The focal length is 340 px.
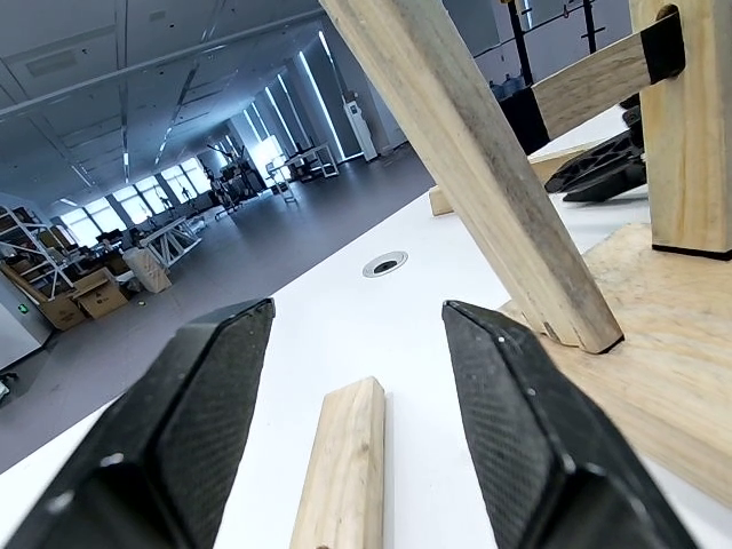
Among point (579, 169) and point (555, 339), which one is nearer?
point (555, 339)

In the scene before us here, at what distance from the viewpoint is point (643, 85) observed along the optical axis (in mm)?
151

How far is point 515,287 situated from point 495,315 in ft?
0.319

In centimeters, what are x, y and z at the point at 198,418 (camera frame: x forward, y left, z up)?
(6.1, 2.9, -2.2)

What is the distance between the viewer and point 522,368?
5.8 centimetres

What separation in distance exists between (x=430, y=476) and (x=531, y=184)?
0.150 m

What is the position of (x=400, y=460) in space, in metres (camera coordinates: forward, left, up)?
(0.196, -0.020, -0.095)

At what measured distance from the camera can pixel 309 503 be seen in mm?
161

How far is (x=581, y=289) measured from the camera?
0.144 meters

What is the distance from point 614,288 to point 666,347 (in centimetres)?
4.9

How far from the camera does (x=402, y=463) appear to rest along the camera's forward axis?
0.638 feet

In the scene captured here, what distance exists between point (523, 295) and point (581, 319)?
0.082 ft

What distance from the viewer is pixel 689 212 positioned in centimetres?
17.0

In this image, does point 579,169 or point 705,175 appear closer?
point 705,175

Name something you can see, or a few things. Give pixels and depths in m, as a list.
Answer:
- loose leg (342, 469): 0.167 m

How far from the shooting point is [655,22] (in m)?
0.154

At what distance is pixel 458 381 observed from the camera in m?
0.085

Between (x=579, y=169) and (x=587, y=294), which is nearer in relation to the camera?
(x=587, y=294)
